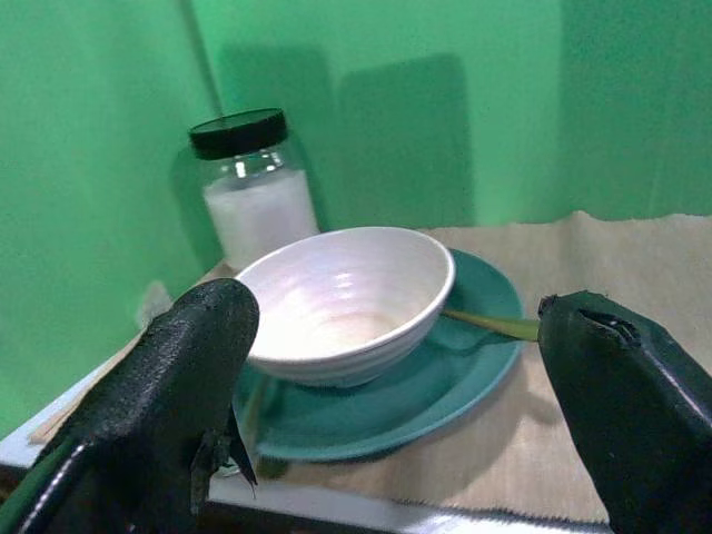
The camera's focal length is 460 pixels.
Question: Estimate the real-world distance between the thin utensil @ (490, 325) and point (394, 239). Roughly is fine. Say it as you would aloud.
Answer: nine centimetres

Question: If you stretched a string from point (160, 130) straight to point (119, 318), how long would it be? Roughly is fine. Say it as you would aloud.
Answer: eighteen centimetres

Question: Give me the depth of point (639, 273). Roughly is fine. Say it as you would aloud.
Answer: thirty-five centimetres

Question: Which is closest to the camera between the thin utensil @ (490, 325) and point (17, 350)?
Answer: the thin utensil @ (490, 325)

